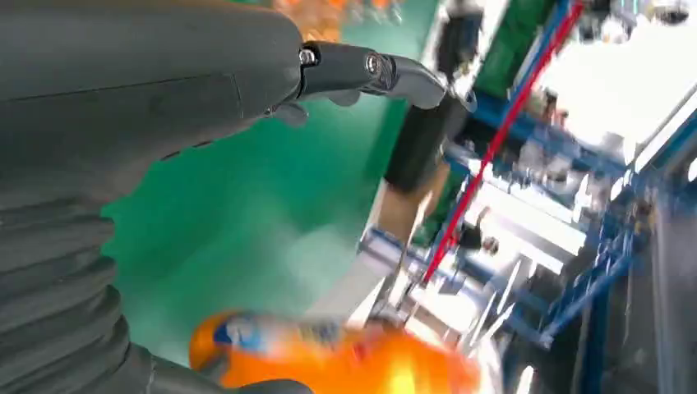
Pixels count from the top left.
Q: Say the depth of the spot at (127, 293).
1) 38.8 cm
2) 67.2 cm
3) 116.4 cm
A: 1
